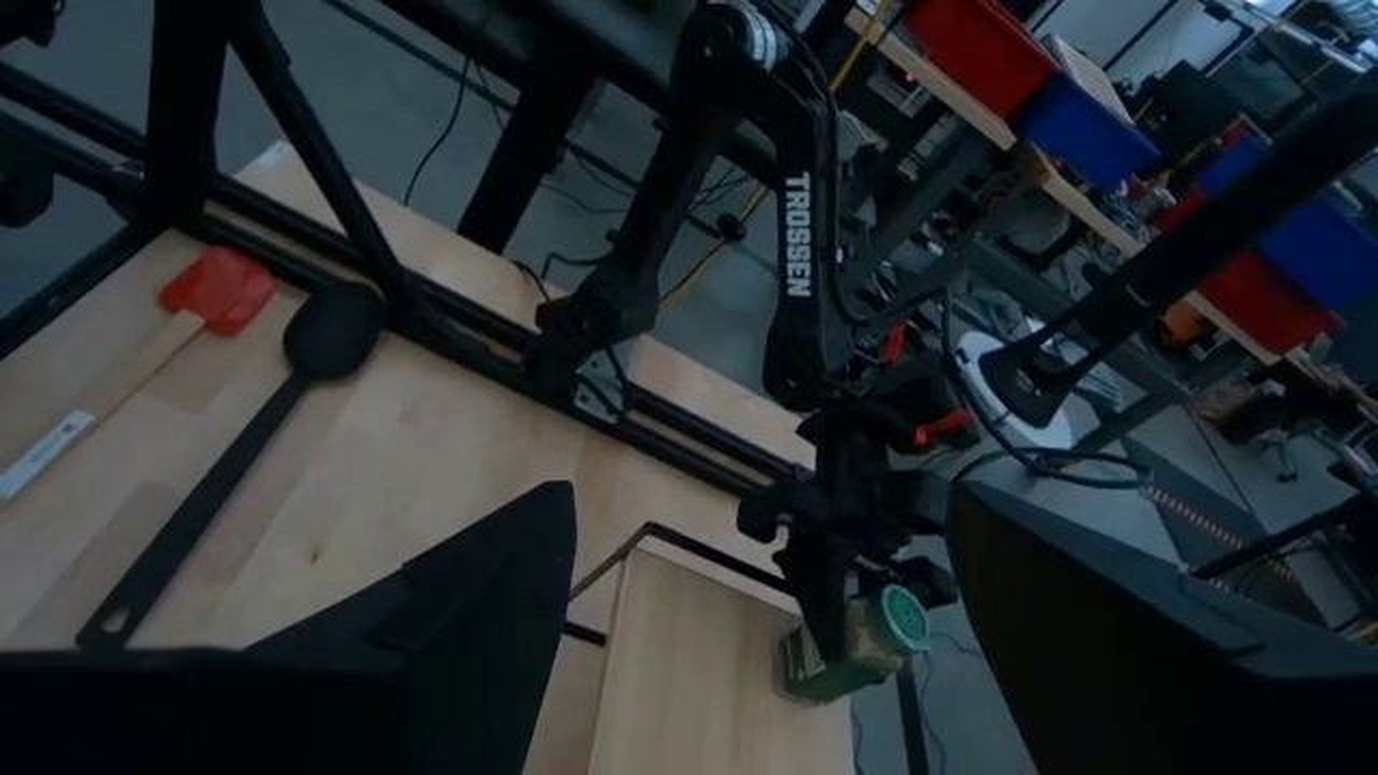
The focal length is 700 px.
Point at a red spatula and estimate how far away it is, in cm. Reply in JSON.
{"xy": [218, 293], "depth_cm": 59.8}
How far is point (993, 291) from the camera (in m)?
2.625
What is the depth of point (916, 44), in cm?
222.5
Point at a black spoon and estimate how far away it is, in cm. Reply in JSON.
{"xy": [332, 332], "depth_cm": 61.4}
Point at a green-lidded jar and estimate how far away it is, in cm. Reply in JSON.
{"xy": [888, 616], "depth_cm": 45.2}
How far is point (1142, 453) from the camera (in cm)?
371.4
